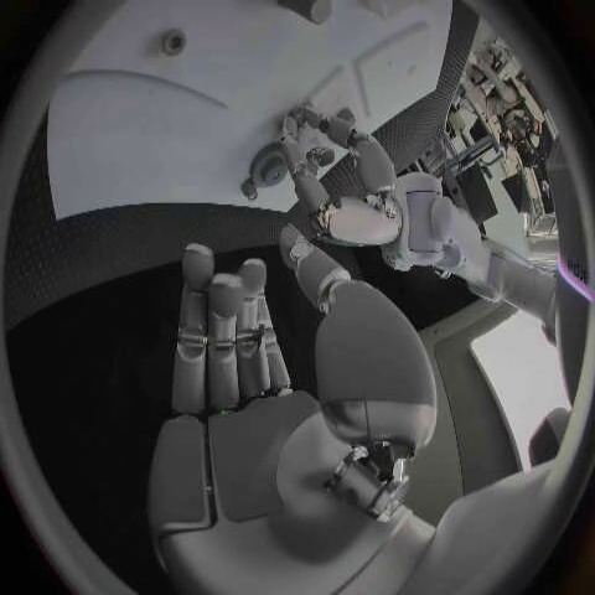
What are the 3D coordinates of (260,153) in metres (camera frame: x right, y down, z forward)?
(-0.039, -0.139, 0.171)

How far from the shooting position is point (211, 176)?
6.33 inches

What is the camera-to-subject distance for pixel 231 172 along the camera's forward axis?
0.574 feet

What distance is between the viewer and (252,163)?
7.11 inches

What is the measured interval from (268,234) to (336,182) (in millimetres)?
203

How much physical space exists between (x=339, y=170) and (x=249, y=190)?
22.0 cm

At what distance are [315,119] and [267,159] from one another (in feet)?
0.226

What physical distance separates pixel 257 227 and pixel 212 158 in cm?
20.9

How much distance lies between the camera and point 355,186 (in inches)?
17.22

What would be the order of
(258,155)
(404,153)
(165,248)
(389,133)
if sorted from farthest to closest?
(404,153)
(389,133)
(165,248)
(258,155)

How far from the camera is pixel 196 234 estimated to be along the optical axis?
236mm

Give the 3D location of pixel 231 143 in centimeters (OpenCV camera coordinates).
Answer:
(-6.4, -12.8, 13.8)

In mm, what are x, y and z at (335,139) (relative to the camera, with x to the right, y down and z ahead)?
(41, -123, 132)

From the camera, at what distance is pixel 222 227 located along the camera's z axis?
269 mm

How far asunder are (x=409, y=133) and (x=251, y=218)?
416 mm

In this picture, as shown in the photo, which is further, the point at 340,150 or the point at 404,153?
the point at 404,153

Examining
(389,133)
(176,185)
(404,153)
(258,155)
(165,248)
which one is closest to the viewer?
(176,185)

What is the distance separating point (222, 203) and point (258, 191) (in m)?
0.059

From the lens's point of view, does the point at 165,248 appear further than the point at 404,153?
No

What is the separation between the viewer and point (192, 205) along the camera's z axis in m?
0.181

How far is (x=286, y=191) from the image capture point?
0.284 metres

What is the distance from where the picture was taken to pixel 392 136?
26.7cm

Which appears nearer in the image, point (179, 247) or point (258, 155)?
point (258, 155)
